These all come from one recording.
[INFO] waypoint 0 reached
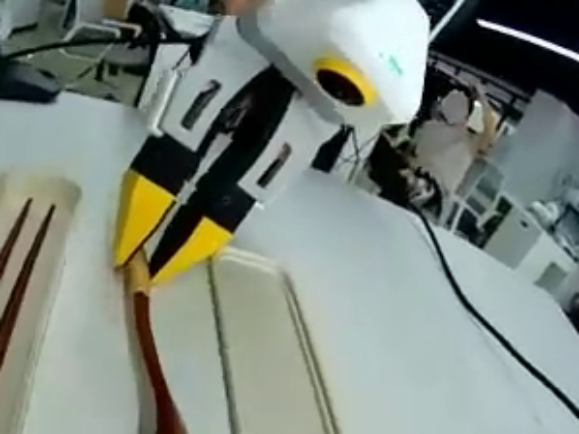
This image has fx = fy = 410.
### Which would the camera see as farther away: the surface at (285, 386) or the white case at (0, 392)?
the surface at (285, 386)

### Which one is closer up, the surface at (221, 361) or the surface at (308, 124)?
The surface at (221, 361) is closer.

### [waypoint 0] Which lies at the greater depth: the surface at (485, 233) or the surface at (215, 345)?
The surface at (485, 233).

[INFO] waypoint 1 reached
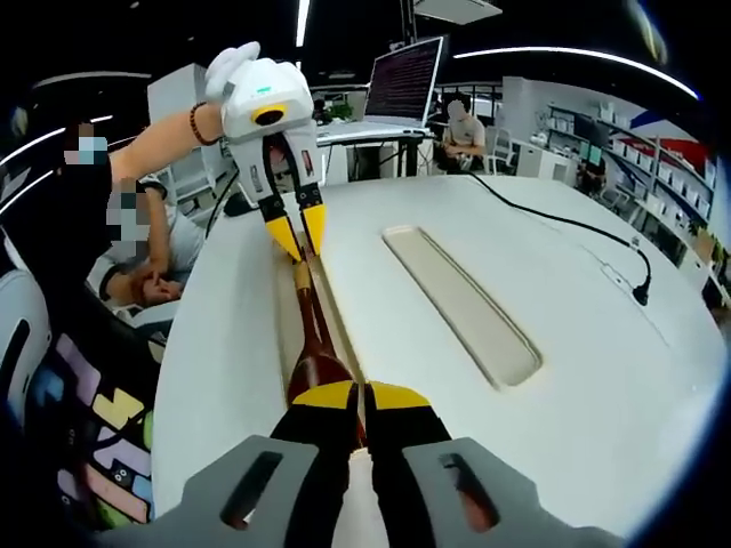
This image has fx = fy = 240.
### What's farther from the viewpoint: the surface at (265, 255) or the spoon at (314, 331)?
Probably the surface at (265, 255).

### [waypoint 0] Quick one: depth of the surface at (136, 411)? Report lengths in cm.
That's 13.6 centimeters.

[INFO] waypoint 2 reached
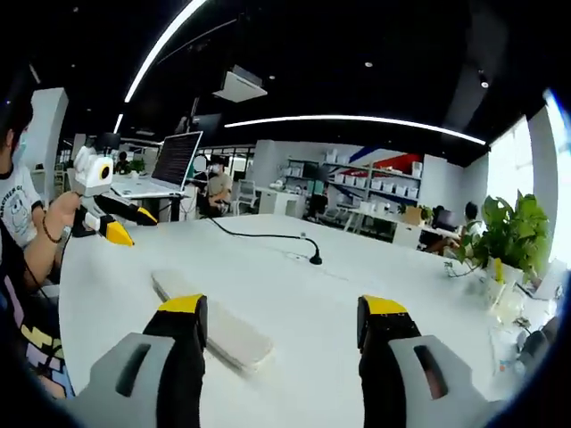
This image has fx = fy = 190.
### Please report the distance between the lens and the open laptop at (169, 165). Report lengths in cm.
The camera is 69.5 centimeters from the open laptop at (169, 165).

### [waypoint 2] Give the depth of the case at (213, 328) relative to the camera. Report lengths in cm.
Somewhere near 18.9 centimeters.

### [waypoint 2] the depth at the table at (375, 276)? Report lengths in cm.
Approximately 46.6 centimeters.

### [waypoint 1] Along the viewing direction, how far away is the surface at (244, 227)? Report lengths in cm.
It's roughly 35.4 centimeters from the lens.

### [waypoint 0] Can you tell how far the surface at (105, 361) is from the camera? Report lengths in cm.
Approximately 14.8 centimeters.

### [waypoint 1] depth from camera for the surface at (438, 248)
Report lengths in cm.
I'd estimate 27.8 centimeters.

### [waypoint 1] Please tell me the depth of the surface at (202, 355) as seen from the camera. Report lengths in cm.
It's 16.4 centimeters away.

